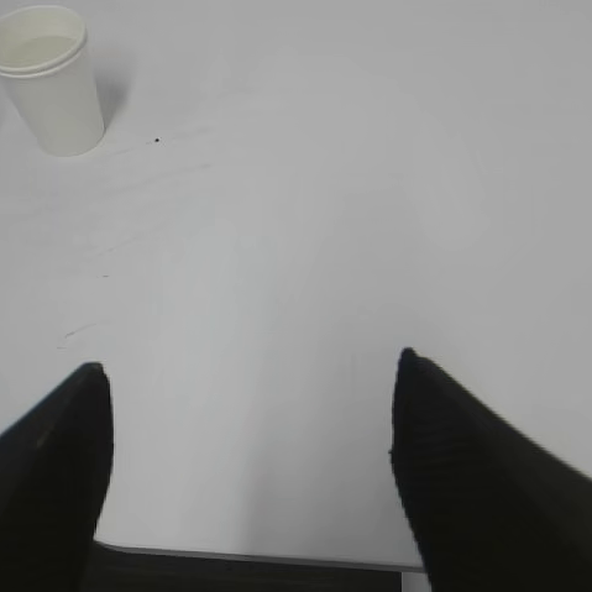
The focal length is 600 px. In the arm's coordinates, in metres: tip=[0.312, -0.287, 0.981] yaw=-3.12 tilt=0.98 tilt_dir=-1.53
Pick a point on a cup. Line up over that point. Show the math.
Cup: at (48, 79)
Going straight down, the gripper lands at: (262, 551)
Gap right in the image ≈ -0.133 m
Gap up in the image ≈ 0.282 m
Image right, in the arm's axes = (cos(yaw), sin(yaw)) = (cos(-3.12), sin(-3.12)) = (-1.000, -0.022)
Image up, in the arm's axes = (-sin(yaw), cos(yaw)) = (0.022, -1.000)
Move = gap right · image right + gap up · image up = -0.133 · (-1.000, -0.022) + 0.282 · (0.022, -1.000) = (0.139, -0.279) m
Goal = tip + move = (0.312, -0.287) + (0.139, -0.279) = (0.451, -0.566) m
Distance to move = √(0.139² + (-0.279)²) = 0.312 m
Lined up already (within 0.02 m)? 0.312 ≥ 0.02, so no
